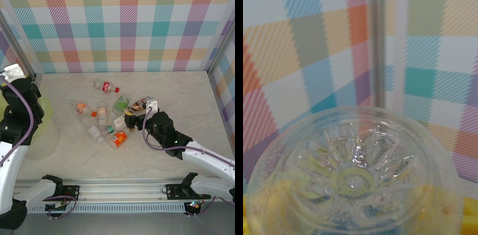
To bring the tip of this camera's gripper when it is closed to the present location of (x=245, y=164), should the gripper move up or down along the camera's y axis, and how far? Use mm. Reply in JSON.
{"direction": "down", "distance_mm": 43}

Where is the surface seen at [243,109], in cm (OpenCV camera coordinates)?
(-17.9, -1.2, 28.2)

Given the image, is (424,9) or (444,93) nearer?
(424,9)

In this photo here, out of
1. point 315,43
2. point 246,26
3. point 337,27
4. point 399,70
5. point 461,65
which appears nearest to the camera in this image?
point 246,26

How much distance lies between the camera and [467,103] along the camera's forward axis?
1.754 feet

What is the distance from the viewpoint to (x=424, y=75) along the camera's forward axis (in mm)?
557

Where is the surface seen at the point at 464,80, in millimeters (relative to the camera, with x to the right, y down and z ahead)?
(269, -94, 510)

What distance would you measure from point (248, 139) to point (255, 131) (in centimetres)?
1.6

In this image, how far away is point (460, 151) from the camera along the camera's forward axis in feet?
2.010

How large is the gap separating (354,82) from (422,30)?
222mm

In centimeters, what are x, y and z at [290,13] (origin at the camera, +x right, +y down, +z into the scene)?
(-11.7, -17.4, 31.4)

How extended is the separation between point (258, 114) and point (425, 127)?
506 mm

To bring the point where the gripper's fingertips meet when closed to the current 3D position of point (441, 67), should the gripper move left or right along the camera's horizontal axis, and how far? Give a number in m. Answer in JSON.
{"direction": "right", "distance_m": 0.219}

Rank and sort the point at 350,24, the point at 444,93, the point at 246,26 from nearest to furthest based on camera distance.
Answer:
the point at 246,26, the point at 350,24, the point at 444,93

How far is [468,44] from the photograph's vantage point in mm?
468

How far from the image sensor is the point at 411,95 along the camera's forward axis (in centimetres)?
61.2

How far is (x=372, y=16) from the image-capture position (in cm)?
51.8

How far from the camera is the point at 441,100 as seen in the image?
0.566 meters

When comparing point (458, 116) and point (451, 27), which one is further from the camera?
point (458, 116)

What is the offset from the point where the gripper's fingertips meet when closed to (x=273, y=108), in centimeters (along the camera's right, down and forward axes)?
(-14.8, -5.1, 23.7)

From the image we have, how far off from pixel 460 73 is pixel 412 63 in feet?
0.418

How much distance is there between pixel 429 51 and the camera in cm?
52.0

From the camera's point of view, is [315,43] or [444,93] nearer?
[315,43]

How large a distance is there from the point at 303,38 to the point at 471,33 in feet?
1.244

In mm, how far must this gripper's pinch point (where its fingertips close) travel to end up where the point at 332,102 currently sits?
390

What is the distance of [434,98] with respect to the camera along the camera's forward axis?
0.576m

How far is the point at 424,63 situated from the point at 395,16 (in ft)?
0.493
